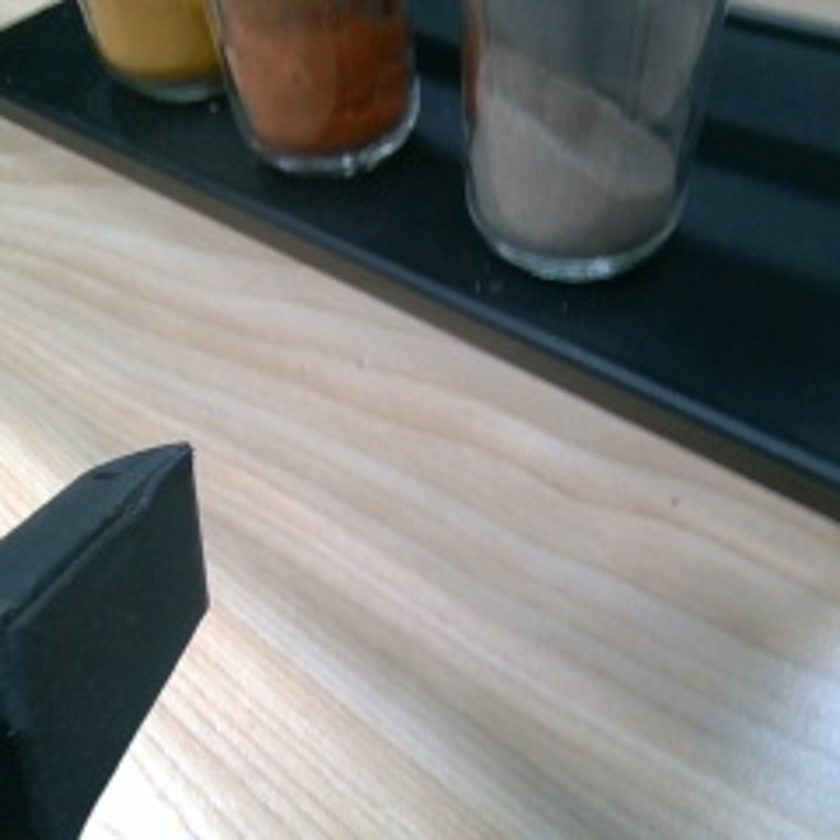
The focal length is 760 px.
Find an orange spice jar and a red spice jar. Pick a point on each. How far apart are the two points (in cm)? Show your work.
Orange spice jar: at (155, 36), depth ≈ 25.7 cm
Red spice jar: at (320, 61), depth ≈ 20.9 cm
Gap in the image plane ≈ 7.2 cm
Depth gap = 25.7 − 20.9 = 4.8 cm
Distance = √(gap in the image plane² + depth gap²) = √(7.2² + 4.8²) = 8.7 cm
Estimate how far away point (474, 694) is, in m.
0.154
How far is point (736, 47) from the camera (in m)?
0.284
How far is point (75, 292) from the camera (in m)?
0.238
